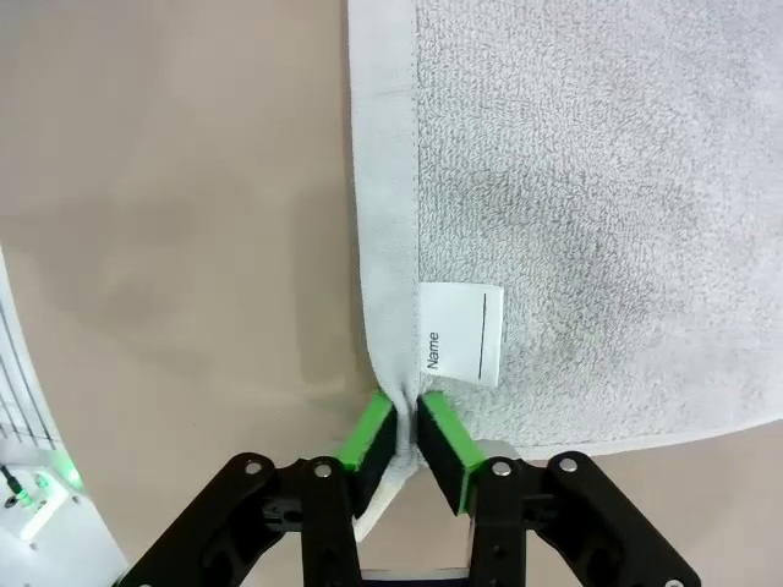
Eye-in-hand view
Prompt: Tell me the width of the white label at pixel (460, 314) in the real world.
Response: It measures about 26 mm.

